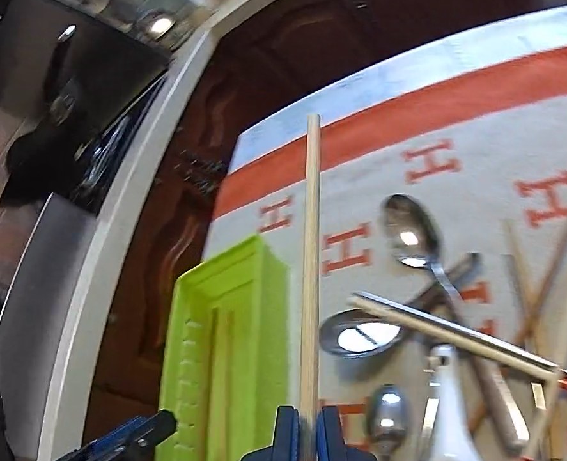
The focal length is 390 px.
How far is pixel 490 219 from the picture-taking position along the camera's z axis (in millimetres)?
260

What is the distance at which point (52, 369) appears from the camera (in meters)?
0.418

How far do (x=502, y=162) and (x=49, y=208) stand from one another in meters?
0.547

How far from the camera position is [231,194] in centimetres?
51.8

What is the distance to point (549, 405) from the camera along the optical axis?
0.167m

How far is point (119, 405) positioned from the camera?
0.437 m

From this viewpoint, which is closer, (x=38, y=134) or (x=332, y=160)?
(x=332, y=160)

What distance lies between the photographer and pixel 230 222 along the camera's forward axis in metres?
0.481

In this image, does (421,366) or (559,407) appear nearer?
(559,407)

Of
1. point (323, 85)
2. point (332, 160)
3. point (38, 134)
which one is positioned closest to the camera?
point (332, 160)

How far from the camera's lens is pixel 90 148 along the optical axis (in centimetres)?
80.6

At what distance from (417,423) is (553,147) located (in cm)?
23.5

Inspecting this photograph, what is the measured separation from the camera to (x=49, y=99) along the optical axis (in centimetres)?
59.8

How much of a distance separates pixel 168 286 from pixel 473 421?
482 millimetres

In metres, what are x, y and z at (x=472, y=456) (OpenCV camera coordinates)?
(0.104, 0.118, 0.169)

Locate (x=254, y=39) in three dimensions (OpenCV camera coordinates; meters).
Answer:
(-0.075, -0.478, 0.888)

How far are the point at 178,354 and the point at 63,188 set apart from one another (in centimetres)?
58.2

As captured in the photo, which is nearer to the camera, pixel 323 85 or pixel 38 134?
pixel 38 134

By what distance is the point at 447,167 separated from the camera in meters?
0.312

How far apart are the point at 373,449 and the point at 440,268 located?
0.135 m

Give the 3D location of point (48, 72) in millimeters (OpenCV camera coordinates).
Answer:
(-382, -286, 532)

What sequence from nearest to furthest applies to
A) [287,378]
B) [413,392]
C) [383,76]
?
[413,392], [287,378], [383,76]

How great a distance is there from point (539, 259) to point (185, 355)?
0.317m
